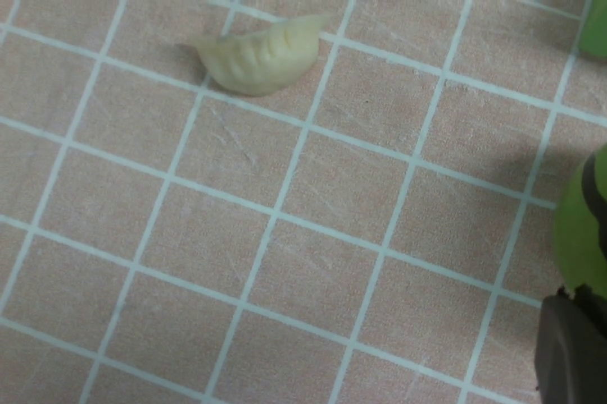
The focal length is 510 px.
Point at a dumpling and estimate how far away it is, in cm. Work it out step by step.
Position in the image: (256, 62)
Opposite edges: (260, 31), (271, 93)
Size in the image = sqrt((271 - 260)^2 + (93 - 31)^2) = 63 px
Physical size ≈ 2.6 cm
Depth = focal length * physical size / size in the image = 510 * 2.6 / 63 = 21.0 cm
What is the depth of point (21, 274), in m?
0.230
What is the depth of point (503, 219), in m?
0.217
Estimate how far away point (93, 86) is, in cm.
23.7
